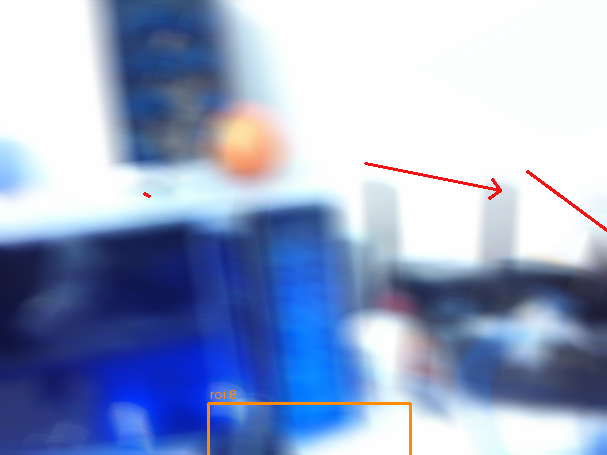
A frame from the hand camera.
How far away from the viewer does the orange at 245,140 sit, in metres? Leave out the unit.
0.485
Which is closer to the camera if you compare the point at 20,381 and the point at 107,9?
point at 20,381
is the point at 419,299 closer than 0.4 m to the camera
No
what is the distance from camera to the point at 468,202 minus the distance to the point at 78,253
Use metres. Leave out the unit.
0.440
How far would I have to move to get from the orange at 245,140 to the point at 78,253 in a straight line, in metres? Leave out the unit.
0.192
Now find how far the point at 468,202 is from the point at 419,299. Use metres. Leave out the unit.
0.310
